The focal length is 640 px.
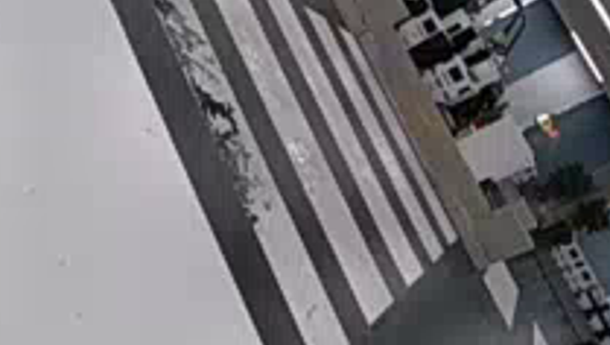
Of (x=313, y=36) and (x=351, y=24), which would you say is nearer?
(x=313, y=36)

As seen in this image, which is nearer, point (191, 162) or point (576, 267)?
point (191, 162)

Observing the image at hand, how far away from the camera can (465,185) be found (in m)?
7.298

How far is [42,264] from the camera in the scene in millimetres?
393

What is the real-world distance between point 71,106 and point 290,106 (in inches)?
123.45

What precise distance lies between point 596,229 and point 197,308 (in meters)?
14.893

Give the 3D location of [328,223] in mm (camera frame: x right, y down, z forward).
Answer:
(105, 258, 3277)

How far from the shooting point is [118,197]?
1.639ft

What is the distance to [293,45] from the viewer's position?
426.3 centimetres

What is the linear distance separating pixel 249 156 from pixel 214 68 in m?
0.449

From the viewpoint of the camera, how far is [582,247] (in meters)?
14.278

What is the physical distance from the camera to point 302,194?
3128 millimetres

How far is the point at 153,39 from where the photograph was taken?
2.454 m

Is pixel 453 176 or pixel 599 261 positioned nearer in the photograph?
pixel 453 176

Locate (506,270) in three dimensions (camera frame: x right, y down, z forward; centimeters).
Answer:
(235.4, 116.3, 802.9)

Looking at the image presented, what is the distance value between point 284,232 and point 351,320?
55.7 cm

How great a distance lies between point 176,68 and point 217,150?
0.373 metres

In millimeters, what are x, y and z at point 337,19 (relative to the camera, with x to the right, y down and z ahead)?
(288, -1479, 6189)

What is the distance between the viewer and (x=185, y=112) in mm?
2413

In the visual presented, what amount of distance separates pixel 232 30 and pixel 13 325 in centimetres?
310.8

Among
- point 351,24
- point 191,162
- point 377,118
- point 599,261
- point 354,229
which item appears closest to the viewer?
point 191,162

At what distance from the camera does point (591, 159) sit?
14200 mm

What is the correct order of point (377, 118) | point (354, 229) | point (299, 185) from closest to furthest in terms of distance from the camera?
point (299, 185) → point (354, 229) → point (377, 118)
